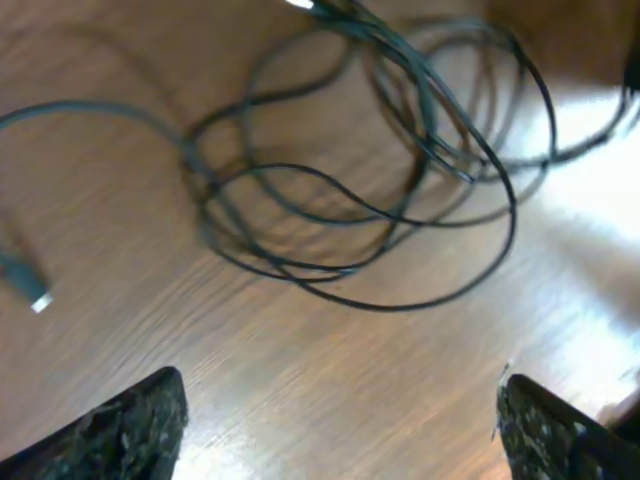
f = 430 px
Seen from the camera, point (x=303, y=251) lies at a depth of 26.7 centimeters.
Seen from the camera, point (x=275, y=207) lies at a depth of 25.6 centimeters.
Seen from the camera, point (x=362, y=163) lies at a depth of 25.5 centimeters.
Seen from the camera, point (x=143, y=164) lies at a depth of 23.8 centimeters.
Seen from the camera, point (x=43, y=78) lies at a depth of 21.8 centimeters.
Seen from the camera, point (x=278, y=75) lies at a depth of 23.3 centimeters.
